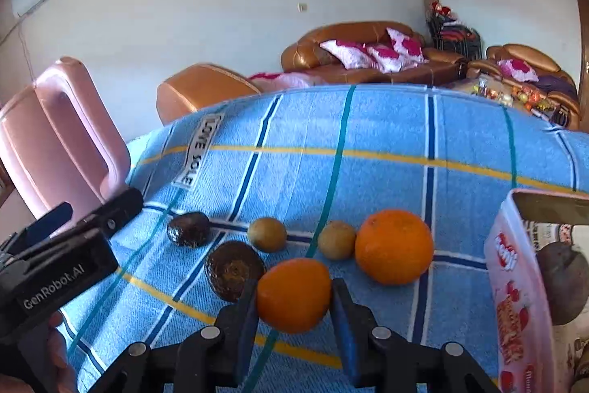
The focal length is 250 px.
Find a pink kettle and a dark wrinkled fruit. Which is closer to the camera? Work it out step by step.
Pink kettle: at (84, 163), depth ≈ 19.7 cm
Dark wrinkled fruit: at (232, 264), depth ≈ 14.6 cm
Comparison: 14.6 < 19.7
Answer: dark wrinkled fruit
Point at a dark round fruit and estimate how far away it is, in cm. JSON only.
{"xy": [187, 229], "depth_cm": 18.1}
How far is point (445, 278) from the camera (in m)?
0.130
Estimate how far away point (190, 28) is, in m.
1.452
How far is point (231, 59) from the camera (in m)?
1.799
